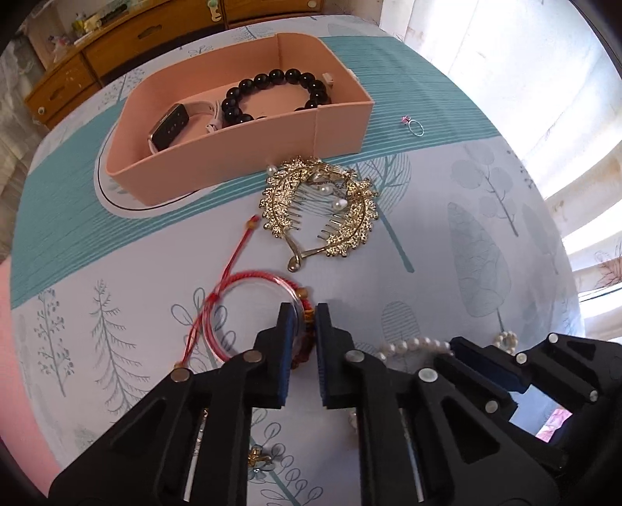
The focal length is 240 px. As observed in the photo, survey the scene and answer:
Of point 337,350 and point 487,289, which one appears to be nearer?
point 337,350

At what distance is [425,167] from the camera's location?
159mm

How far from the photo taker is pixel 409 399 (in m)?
0.059

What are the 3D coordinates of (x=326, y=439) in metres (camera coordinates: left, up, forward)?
(-0.012, -0.110, 0.102)

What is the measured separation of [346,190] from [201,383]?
0.416ft

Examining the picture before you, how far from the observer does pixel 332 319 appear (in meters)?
0.125

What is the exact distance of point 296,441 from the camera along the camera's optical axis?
10.1 centimetres

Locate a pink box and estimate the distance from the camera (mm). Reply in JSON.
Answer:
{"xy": [338, 125], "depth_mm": 130}

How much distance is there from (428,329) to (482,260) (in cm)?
6.7

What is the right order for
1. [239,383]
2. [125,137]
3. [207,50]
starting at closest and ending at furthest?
[239,383] → [125,137] → [207,50]

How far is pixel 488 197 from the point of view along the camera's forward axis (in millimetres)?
153

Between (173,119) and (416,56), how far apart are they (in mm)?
314

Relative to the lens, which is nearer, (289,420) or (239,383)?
(239,383)

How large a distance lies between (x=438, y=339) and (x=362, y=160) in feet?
0.424

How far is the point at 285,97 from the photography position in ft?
0.588

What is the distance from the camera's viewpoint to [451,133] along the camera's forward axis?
17.4 cm

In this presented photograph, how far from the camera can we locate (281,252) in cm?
13.7

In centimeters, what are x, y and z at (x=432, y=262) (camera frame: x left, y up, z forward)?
(-8.1, -1.1, 13.6)
